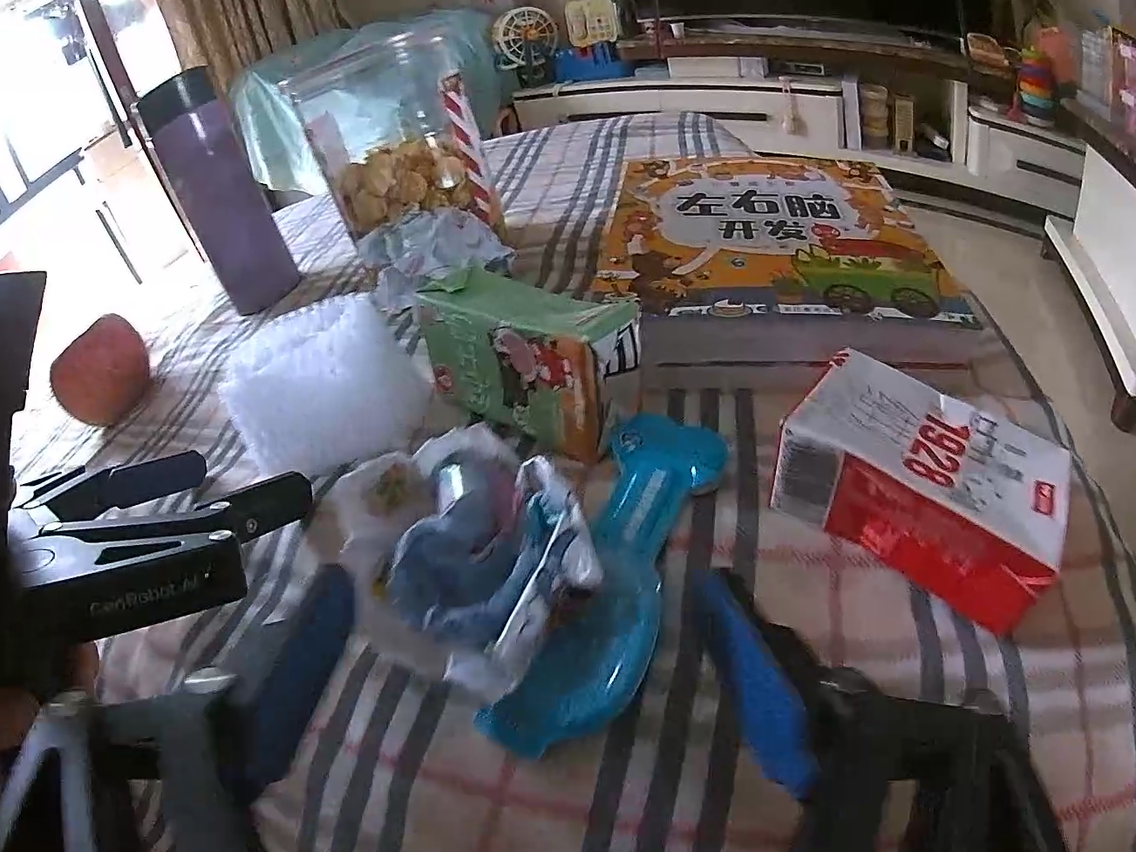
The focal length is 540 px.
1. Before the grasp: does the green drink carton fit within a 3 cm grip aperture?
Nope.
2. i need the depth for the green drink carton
17.7 cm.
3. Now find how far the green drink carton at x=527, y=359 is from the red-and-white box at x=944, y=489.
13.2 cm.
